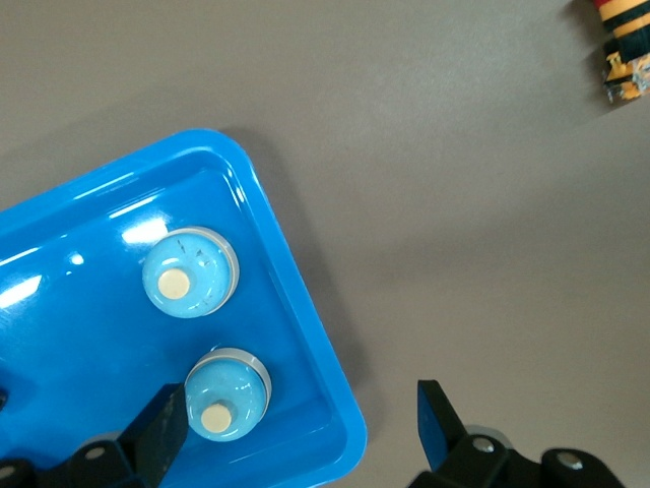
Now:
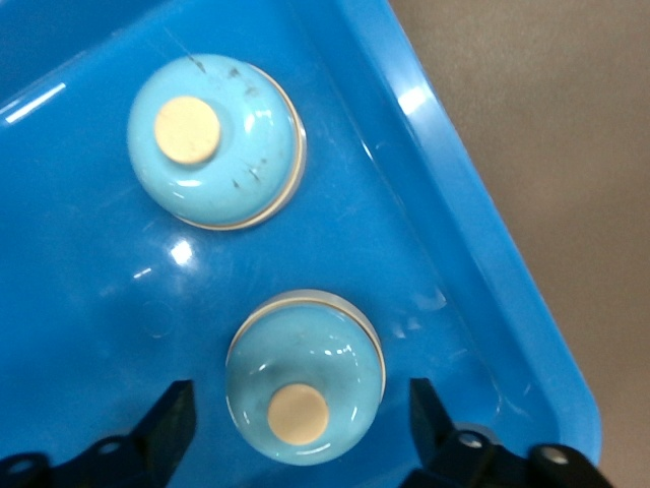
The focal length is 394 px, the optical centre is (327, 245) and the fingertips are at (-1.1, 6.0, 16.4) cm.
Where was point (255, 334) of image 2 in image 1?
[200, 374]
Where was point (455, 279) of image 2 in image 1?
[306, 354]
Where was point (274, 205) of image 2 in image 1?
[217, 308]
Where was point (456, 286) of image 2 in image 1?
[307, 357]
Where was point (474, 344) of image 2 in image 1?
[319, 386]
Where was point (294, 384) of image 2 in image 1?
[217, 402]
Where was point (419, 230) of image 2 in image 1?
[294, 324]
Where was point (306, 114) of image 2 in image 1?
[240, 257]
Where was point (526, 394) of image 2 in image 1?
[336, 417]
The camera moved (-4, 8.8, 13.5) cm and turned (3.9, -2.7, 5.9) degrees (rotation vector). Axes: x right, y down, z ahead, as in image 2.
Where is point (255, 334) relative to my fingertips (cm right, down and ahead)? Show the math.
Same point in image 1: (200, 374)
Lens distortion: small
Corrected for the turn = (200, 374) rotated by (-3.9, 2.7, -5.9) degrees = (233, 414)
Shift in y = 414 - 334 = 80 px
Pixels from centre = 414 - 245 = 169 px
Depth = (focal length * move down - pixels from centre * move ahead) / shift = (394 * 8.8 - 169 * 13.5) / 80 = (3467.2 - 2281.5) / 80 = 1185.7 / 80 = 14.8 cm
Right of the camera = (x - centre x) * depth / focal length = (255 - 327) * 14.8 / 394 = -2.7 cm
Down from the camera = (y - centre y) * depth / focal length = (334 - 245) * 14.8 / 394 = 3.3 cm
From the fingertips = (right, down, depth) - fingertips = (-2.7, 3.3, 14.8) - (-1.1, 6.0, 16.4) = (-1.6, -2.7, -1.6) cm
Would closing now pinch that exact spot? no
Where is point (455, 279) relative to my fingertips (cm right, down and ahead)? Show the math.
Same point in image 1: (306, 354)
Lens distortion: small
Corrected for the turn = (306, 354) rotated by (-3.9, 2.7, -5.9) degrees = (337, 384)
Shift in x = 337 - 455 = -118 px
Pixels from centre = 337 - 327 = 10 px
Depth = (focal length * move right - pixels from centre * move ahead) / shift = (394 * (-4) - 10 * 13.5) / (-118) = (-1576 - 135) / (-118) = -1711 / (-118) = 14.5 cm
Right of the camera = (x - centre x) * depth / focal length = (455 - 327) * 14.5 / 394 = 4.7 cm
Down from the camera = (y - centre y) * depth / focal length = (279 - 245) * 14.5 / 394 = 1.3 cm
From the fingertips = (right, down, depth) - fingertips = (4.7, 1.3, 14.5) - (-1.1, 6.0, 16.4) = (5.8, -4.7, -1.9) cm
Would closing now pinch that exact spot? no
